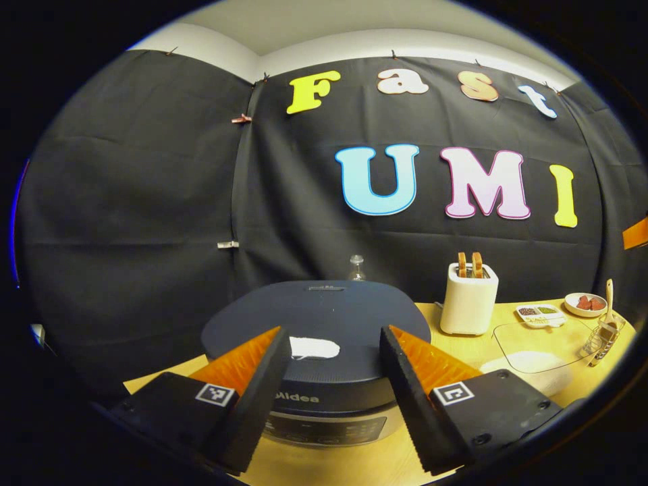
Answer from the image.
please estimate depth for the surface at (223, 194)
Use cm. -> Somewhere near 92.4 cm.
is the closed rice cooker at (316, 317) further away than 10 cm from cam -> Yes.
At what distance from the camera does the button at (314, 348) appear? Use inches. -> Close to 5.8 in.
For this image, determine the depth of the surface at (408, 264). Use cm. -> It's 76.7 cm away.
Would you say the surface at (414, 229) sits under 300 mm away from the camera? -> No.
